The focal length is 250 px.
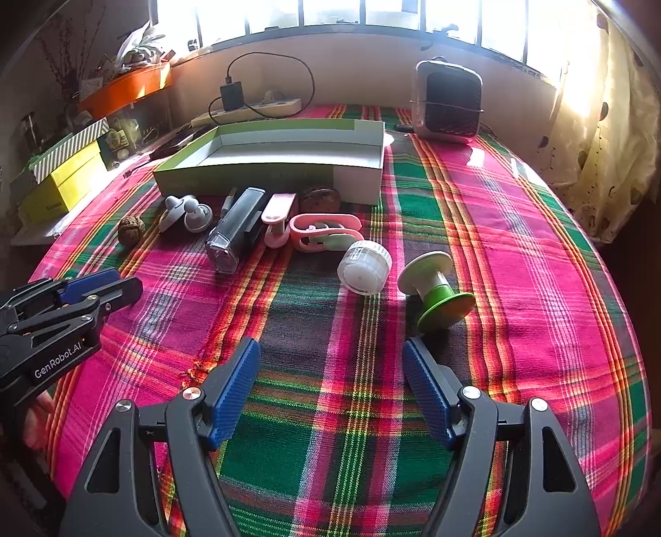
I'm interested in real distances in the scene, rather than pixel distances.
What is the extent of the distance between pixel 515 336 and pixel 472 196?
156mm

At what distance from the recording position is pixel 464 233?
7.11 inches

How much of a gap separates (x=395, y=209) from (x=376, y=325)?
4.19 inches

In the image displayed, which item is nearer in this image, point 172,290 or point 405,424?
point 405,424

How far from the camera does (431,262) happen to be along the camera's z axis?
121 millimetres

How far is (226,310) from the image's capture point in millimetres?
141

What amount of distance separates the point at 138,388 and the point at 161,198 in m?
0.225

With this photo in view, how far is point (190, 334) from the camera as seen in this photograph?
0.130 m

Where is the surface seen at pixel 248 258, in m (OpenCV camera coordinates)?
(-0.055, -0.013, 0.168)

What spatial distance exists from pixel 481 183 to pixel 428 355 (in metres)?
0.246

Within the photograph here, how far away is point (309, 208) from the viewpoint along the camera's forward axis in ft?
0.592

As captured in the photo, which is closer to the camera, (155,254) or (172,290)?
(172,290)

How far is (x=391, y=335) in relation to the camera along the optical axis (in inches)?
5.05

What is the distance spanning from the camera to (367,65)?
425mm

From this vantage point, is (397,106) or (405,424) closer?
(405,424)

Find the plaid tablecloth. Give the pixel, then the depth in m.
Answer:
(517, 231), 0.183 m

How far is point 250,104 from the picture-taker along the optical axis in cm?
47.6

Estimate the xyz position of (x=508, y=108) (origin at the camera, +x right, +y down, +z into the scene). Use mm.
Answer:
(456, -429, 413)
